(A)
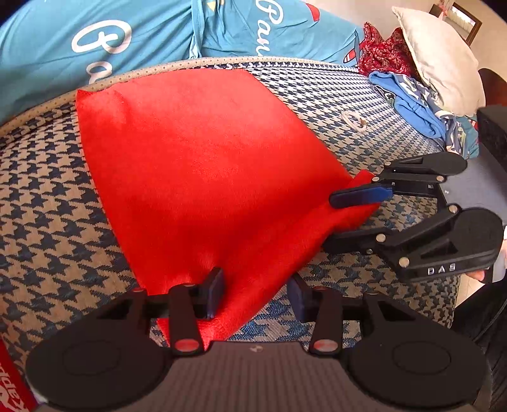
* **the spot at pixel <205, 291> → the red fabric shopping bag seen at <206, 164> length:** 0.112 m
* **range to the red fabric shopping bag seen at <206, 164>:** 0.189 m
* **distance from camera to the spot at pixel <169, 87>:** 0.217 m
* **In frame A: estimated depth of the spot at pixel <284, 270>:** 0.155 m
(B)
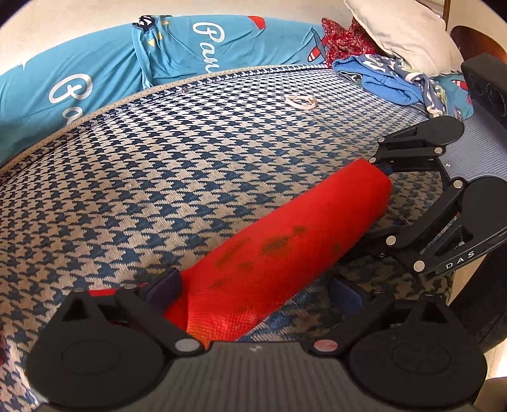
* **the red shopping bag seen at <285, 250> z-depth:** 0.125 m
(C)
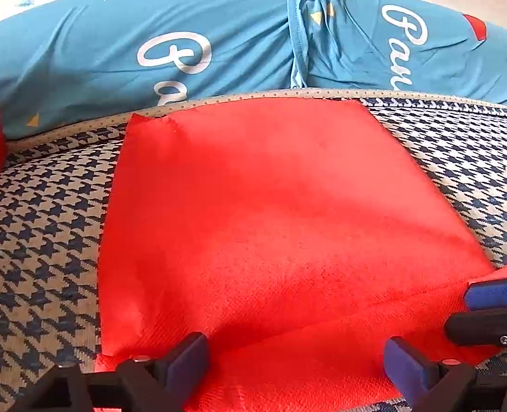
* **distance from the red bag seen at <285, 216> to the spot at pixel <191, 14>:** 0.290 m
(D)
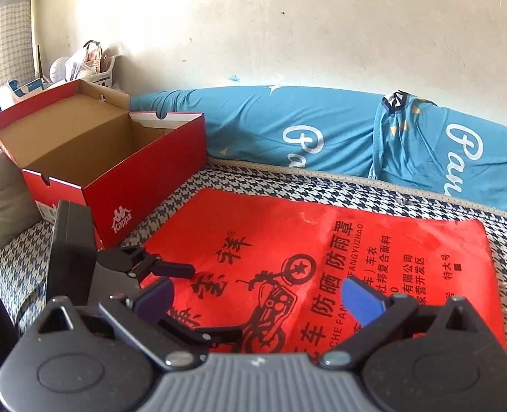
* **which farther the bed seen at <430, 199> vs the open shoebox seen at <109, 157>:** The open shoebox
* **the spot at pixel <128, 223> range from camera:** 0.390 m
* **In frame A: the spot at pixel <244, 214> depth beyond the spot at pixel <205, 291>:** 0.064 m
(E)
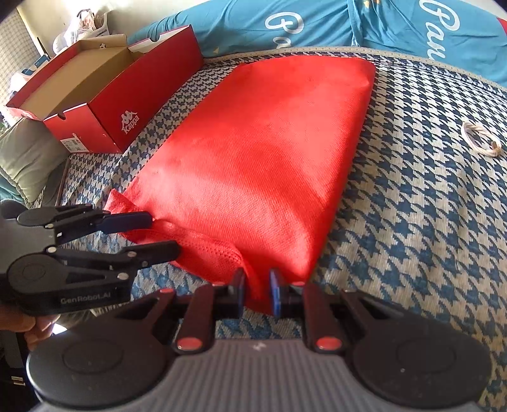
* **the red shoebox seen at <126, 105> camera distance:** 0.322 m
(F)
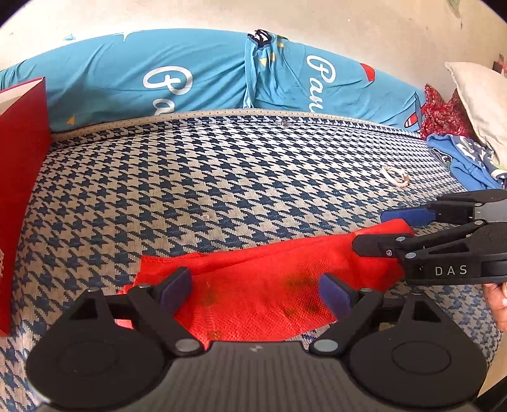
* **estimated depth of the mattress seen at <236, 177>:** 0.268 m
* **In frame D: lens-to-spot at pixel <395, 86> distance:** 0.449 m
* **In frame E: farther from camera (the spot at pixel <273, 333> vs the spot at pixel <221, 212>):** The spot at pixel <221, 212>
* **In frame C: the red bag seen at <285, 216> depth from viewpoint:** 0.214 m
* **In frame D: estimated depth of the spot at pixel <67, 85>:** 0.566 m
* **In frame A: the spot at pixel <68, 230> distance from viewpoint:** 0.139 m
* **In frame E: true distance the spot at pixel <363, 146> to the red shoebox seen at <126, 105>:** 0.369 m
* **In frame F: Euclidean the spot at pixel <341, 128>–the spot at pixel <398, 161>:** 0.142 m
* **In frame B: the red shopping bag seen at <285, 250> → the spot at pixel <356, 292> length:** 0.043 m
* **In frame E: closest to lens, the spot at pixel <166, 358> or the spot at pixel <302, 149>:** The spot at pixel <166, 358>
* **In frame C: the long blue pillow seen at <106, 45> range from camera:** 0.342 m
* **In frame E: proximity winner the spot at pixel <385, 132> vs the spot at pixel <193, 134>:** The spot at pixel <385, 132>
